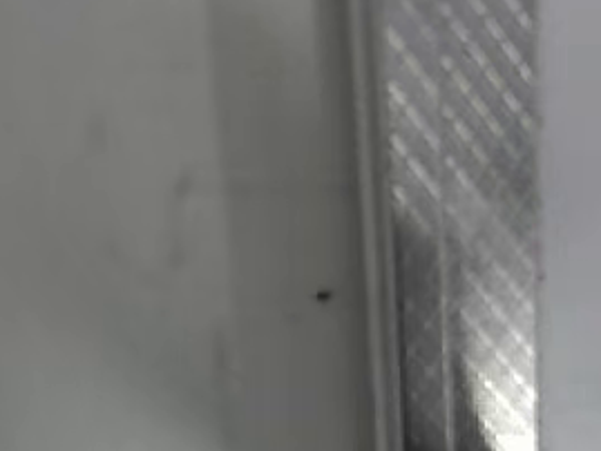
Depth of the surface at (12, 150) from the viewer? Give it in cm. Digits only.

10.2

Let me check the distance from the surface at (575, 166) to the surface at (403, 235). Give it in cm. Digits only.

2.0

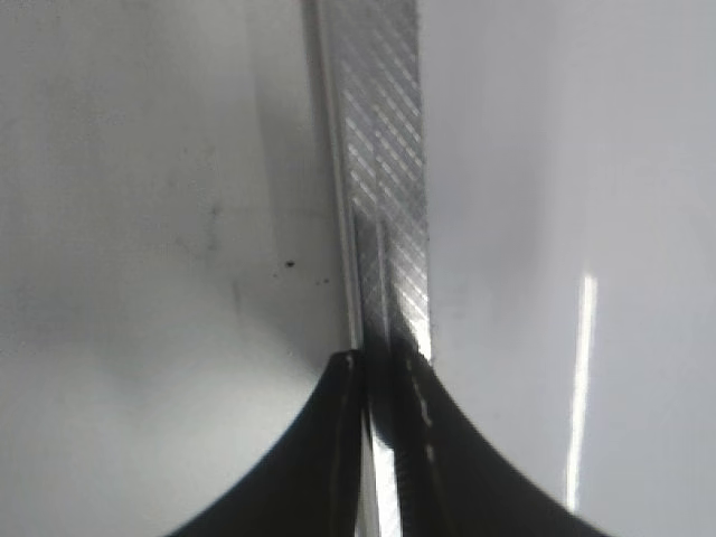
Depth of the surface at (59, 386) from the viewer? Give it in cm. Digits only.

11.1

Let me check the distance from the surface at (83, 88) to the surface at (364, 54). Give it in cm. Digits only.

4.9

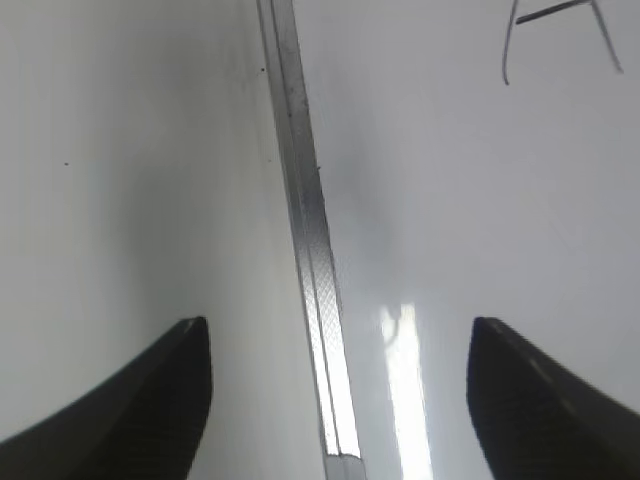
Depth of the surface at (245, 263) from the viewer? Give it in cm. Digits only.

26.2

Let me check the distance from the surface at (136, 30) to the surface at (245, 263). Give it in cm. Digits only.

13.6

